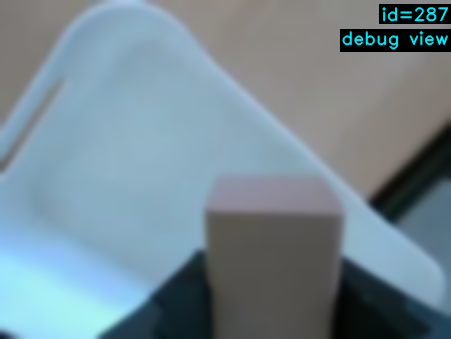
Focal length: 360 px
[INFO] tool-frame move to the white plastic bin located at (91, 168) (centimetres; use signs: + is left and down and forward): (+8.8, -0.5, +10.4)
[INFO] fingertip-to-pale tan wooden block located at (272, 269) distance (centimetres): 3.2
